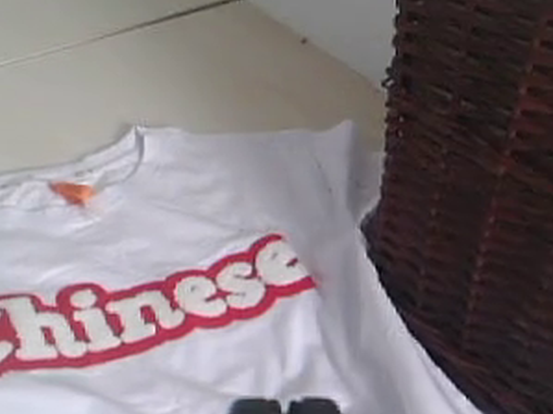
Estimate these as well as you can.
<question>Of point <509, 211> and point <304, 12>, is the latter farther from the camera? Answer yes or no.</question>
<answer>Yes</answer>
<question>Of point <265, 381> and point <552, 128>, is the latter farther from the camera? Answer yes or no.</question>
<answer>No</answer>
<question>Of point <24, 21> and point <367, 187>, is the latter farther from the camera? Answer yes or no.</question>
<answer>No</answer>
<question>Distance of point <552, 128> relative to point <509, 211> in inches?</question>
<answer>2.8 in</answer>
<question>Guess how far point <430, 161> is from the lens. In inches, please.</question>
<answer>It's about 22.8 in away.</answer>
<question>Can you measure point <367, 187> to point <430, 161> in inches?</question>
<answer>Close to 8.2 in.</answer>
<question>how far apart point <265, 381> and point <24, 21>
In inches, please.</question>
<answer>Best guess: 21.9 in.</answer>
